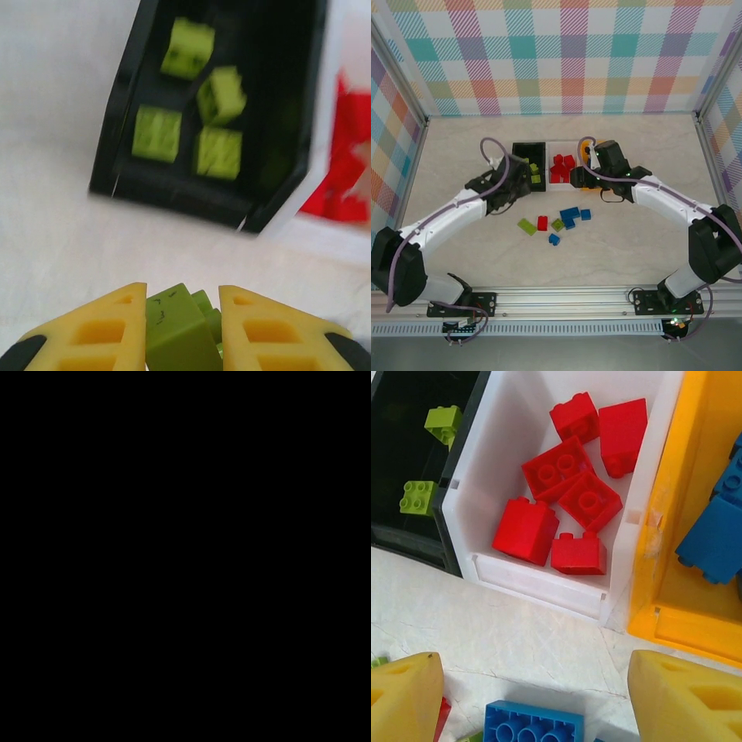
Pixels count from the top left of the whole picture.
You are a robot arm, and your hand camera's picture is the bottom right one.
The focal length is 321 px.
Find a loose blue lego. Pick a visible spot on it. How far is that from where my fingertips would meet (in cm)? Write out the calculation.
Where the fingertips would meet: pixel (534, 668), depth ≈ 9.3 cm
Loose blue lego: pixel (533, 727), depth ≈ 20.3 cm
Forward = object depth - fingertip depth = 20.3 - 9.3 = 11.0 cm
Right of the fingertips ≈ 0.1 cm
Down from the fingertips ≈ 8.0 cm
Total distance = sqrt(forward^2 + right^2 + down^2) = sqrt(11.0^2 + 0.1^2 + 8.0^2) = 13.6 cm
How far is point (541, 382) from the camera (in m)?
0.248
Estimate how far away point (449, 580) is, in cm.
28.3
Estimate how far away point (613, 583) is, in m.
0.168
